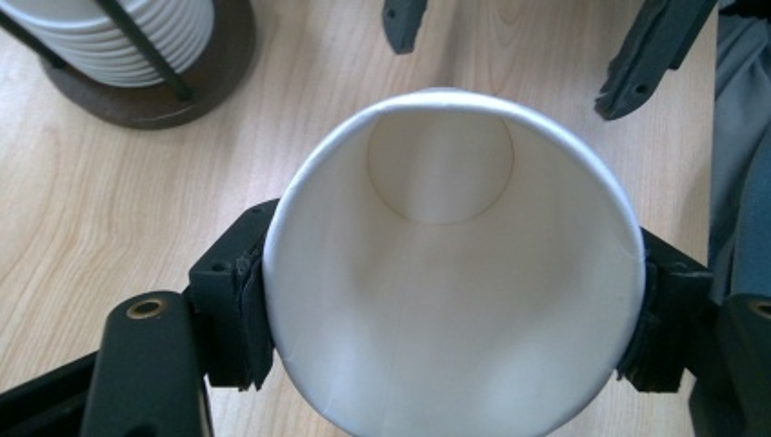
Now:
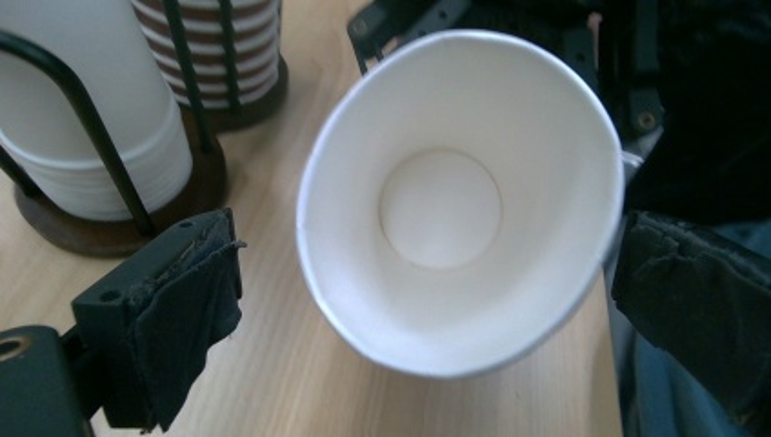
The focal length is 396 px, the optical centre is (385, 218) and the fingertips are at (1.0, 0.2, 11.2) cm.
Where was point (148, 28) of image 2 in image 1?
out of view
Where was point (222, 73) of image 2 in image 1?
out of view
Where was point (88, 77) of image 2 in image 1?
out of view
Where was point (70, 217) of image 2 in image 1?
[103, 87]
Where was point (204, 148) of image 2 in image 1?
out of view
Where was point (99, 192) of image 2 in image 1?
[118, 54]
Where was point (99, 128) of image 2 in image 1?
out of view
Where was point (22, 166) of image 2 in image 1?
[37, 35]
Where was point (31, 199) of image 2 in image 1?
[60, 71]
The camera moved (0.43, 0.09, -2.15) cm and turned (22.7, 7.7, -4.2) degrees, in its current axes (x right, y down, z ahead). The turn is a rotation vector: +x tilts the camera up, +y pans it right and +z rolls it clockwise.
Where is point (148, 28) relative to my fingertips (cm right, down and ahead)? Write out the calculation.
In image 1: out of view, so can't triangulate
Depth by eye ≈ 22.2 cm
Right of the camera ≈ -13.5 cm
Down from the camera ≈ -10.8 cm
From the fingertips = (right, down, depth) - fingertips = (-13.5, -10.8, 22.2) - (1.0, 0.2, 11.2) = (-14.5, -11.0, 11.0) cm
Would the fingertips close on that exact spot? no
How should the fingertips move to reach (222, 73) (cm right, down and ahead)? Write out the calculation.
In image 1: out of view, so can't triangulate
Depth by eye ≈ 24.2 cm
Right of the camera = (x - centre x) * depth / focal length = (222 - 385) * 24.2 / 396 = -10.0 cm
Down from the camera = (y - centre y) * depth / focal length = (73 - 218) * 24.2 / 396 = -8.9 cm
From the fingertips = (right, down, depth) - fingertips = (-10.0, -8.9, 24.2) - (1.0, 0.2, 11.2) = (-11.0, -9.1, 13.0) cm
Would the fingertips close on that exact spot? no
